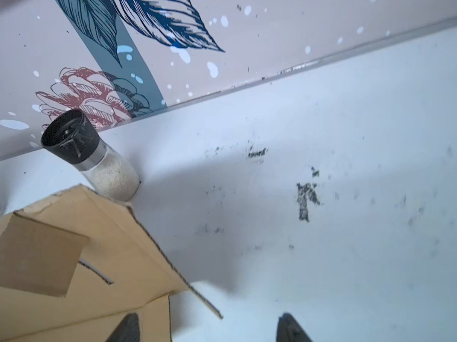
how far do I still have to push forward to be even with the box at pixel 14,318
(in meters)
0.123 meters
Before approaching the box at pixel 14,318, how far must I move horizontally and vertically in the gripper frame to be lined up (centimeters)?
20.7 centimeters to the left and 16.1 centimeters down
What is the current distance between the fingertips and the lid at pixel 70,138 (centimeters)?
26.8 centimeters
